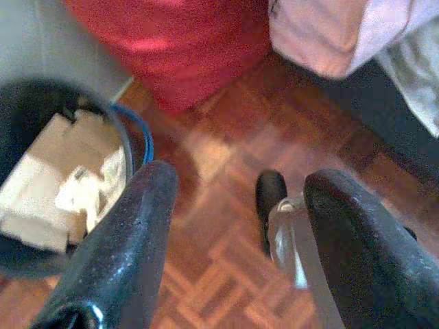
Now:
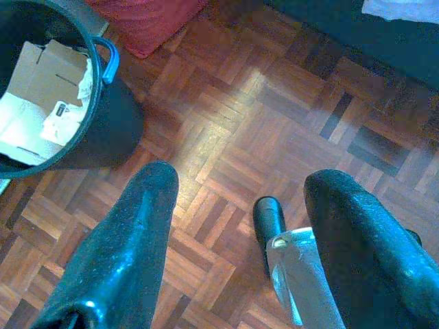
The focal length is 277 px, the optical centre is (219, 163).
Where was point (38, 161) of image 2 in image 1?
[47, 234]
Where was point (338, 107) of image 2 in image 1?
hidden
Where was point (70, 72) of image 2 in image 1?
[97, 143]
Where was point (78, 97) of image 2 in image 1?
[102, 169]
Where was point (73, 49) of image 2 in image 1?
[107, 120]
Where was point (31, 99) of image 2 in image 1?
[49, 163]
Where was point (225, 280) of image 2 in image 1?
out of view
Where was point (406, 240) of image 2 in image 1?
on the gripper
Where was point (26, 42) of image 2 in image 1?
[56, 114]
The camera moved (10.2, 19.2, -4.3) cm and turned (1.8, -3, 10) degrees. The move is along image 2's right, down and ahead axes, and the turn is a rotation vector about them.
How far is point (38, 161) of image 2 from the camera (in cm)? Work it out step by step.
Same point in image 1: (47, 234)
Lens distortion: small
Corrected for the turn = (47, 234) rotated by (-1.8, 3, -10) degrees = (80, 268)
Shift in y = 268 − 161 = 107 px
Pixels from centre = 268 − 163 = 105 px
Depth = (focal length × move down − pixels from centre × move ahead) ÷ shift = (277 × 19.2 − 105 × (-4.3)) ÷ 107 = (5318.4 − (-451.5)) ÷ 107 = 5769.9 ÷ 107 = 53.9 cm
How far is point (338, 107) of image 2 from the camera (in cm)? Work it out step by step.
Same point in image 1: hidden, so can't triangulate
Depth by eye ≈ 65.9 cm
